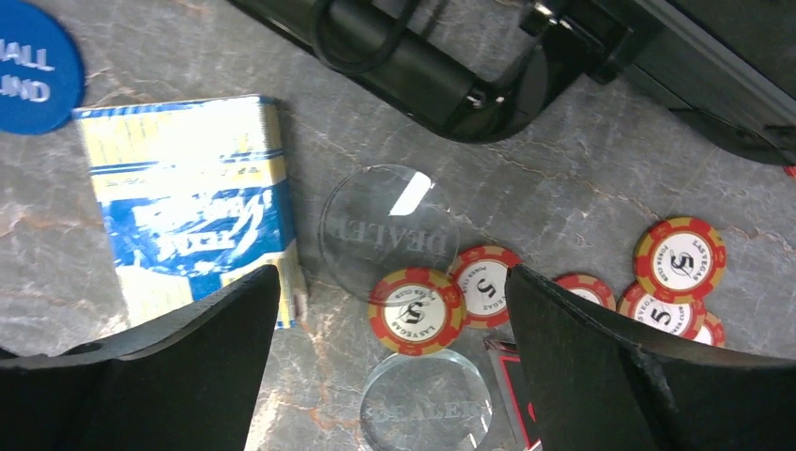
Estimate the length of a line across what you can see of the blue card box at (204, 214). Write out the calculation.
Actual size ≈ 6.8 cm
Endpoints: (105, 231), (291, 201)
Size in pixels = √((291 - 105)² + (231 - 201)²) = 188 px
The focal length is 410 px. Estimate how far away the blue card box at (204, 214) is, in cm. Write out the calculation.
Depth = focal length × actual size / size in pixels = 410 × 6.8 / 188 = 14.8 cm
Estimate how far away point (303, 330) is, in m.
0.187
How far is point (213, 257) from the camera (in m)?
0.154
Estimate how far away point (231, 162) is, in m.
0.146
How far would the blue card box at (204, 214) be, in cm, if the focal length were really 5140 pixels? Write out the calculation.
Depth = focal length × actual size / size in pixels = 5140 × 6.8 / 188 = 185.9 cm
